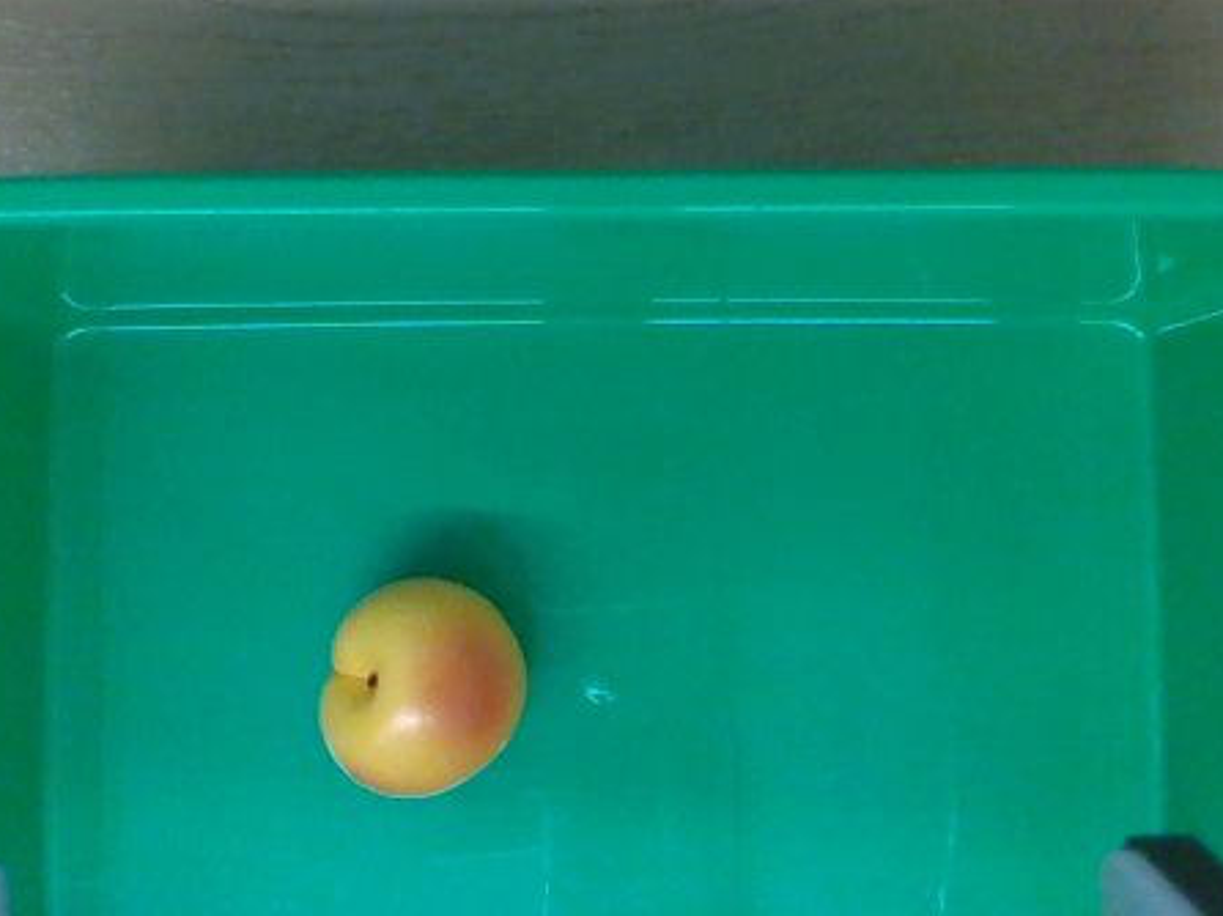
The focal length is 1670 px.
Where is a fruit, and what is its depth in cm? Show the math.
Pixel: (429, 684)
Edges: (423, 580), (423, 796)
Size in pixels = 796 - 580 = 216 px
Real size ≈ 6.0 cm
Depth = focal length × real size / size in pixels = 1670 × 6.0 / 216 = 46.4 cm
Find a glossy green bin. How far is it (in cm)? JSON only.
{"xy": [947, 533], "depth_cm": 52.5}
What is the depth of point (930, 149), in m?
0.535
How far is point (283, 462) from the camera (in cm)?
52.8
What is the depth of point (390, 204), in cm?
40.6
